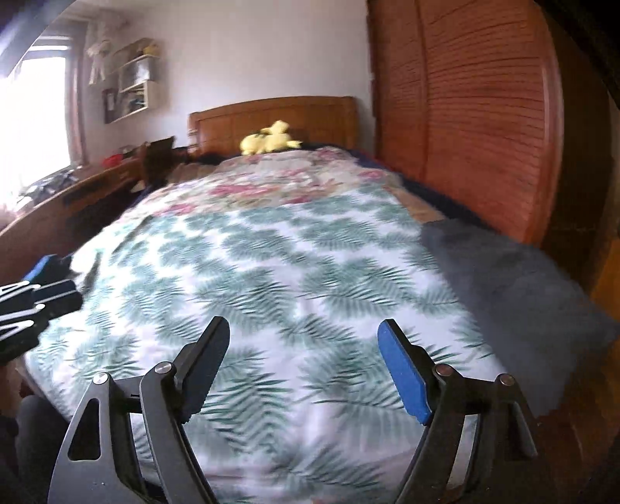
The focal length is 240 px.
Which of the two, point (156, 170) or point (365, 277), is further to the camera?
point (156, 170)

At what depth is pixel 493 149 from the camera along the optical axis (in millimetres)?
501

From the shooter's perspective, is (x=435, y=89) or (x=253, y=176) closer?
(x=435, y=89)

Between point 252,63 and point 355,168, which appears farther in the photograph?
point 252,63

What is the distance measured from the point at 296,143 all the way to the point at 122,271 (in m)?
1.509

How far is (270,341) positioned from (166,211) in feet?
2.859

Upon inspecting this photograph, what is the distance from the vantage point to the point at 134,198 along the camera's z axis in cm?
147.3

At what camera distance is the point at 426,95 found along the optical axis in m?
0.805

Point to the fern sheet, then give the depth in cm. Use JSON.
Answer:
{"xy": [291, 271], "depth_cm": 46.3}

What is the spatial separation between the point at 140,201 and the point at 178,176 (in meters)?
0.428

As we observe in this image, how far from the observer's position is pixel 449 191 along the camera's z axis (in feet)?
2.645

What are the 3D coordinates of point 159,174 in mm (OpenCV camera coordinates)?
(-1033, -594, 1412)

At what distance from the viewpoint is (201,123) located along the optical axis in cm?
174.7

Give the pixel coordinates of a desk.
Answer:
(78,194)

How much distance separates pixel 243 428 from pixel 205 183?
53.17 inches

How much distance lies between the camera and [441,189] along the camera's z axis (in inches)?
33.69

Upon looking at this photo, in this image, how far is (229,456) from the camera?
6.63 inches

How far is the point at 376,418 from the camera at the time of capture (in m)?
0.197

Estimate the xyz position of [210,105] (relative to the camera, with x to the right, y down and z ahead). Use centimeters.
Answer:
(-84.7, -137.9, 172.8)
